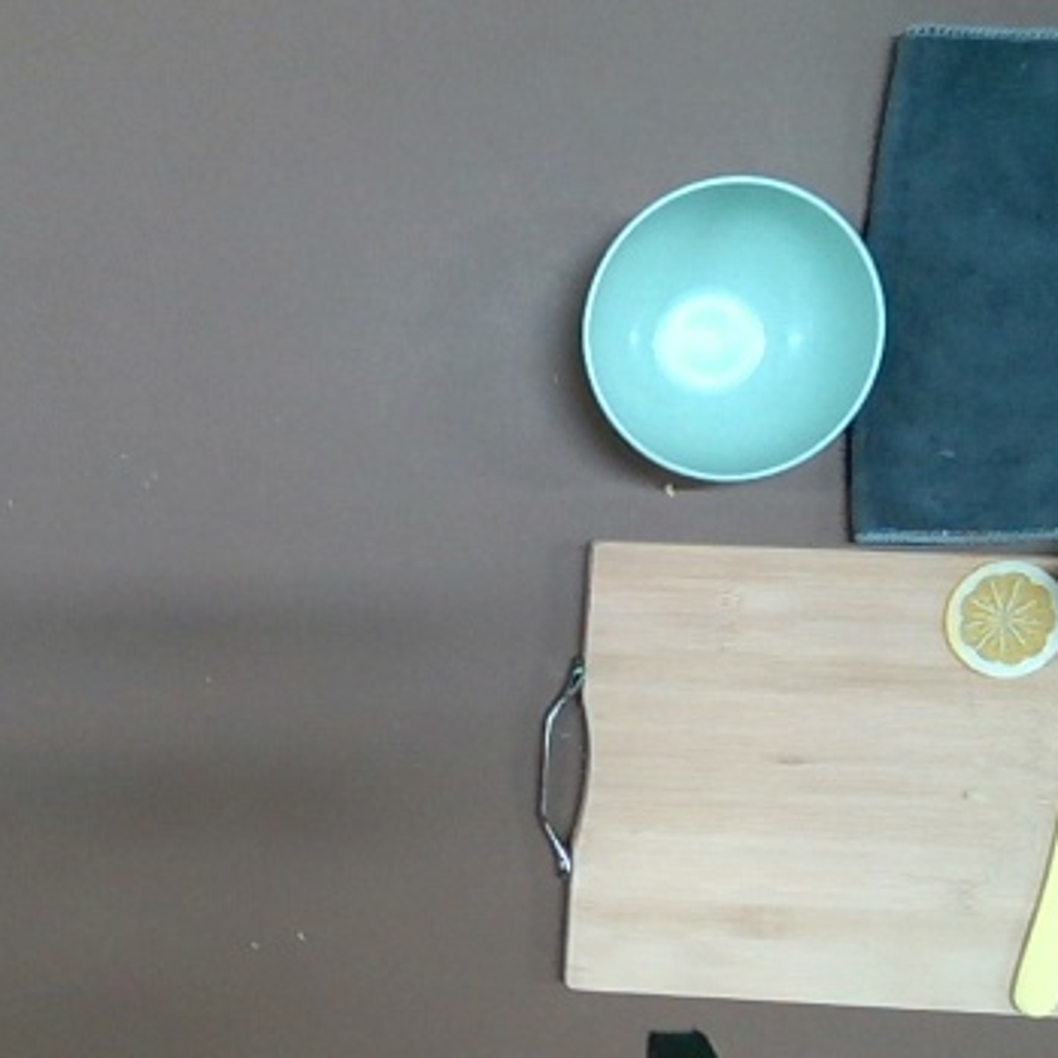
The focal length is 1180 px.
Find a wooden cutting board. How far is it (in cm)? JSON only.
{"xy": [816, 816], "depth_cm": 59.6}
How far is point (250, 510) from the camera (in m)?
0.601
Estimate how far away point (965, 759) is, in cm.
58.7
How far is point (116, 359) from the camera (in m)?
0.594
